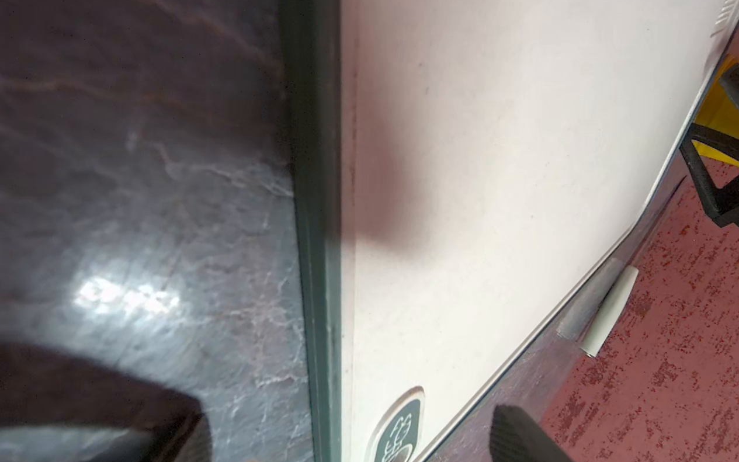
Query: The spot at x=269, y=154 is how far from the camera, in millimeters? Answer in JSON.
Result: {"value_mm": 75}
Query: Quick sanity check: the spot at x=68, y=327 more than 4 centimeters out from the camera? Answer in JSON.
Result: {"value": true}
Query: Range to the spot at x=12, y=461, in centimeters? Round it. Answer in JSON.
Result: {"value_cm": 7}
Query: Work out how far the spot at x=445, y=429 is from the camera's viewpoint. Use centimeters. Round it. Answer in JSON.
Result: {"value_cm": 24}
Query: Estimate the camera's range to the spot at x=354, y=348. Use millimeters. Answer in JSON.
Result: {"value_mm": 116}
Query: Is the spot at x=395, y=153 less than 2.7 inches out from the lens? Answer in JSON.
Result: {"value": false}
